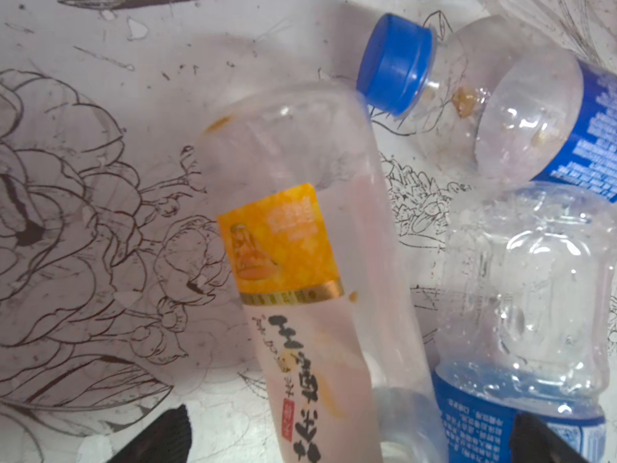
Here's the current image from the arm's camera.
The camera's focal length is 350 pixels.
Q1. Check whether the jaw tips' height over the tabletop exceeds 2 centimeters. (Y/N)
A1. Y

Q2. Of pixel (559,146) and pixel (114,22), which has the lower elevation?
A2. pixel (114,22)

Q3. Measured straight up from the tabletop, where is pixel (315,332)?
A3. 5.2 centimeters

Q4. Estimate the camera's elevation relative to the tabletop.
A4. 14.8 centimeters

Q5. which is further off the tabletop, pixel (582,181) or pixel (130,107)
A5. pixel (582,181)

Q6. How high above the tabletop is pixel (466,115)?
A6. 4.1 centimeters

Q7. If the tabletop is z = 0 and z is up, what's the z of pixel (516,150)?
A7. 4.7 centimeters

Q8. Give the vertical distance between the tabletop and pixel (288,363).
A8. 3.9 centimeters

